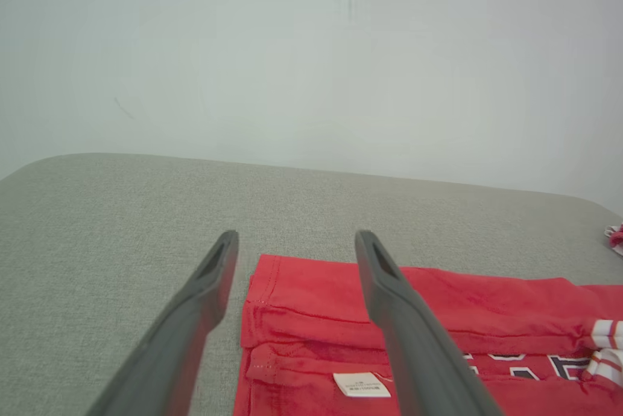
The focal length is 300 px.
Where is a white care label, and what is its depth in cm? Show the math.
Position in the image: (359, 384)
Edges: (337, 384), (383, 384)
Apparent size = 383 - 337 = 46 px
Real size ≈ 2.7 cm
Distance = focal length × real size / apparent size = 300 × 2.7 / 46 = 17.6 cm
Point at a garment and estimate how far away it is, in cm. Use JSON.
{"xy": [517, 322], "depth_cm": 22.6}
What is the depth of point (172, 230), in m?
0.285
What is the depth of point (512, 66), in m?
0.576
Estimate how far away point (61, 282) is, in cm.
22.1
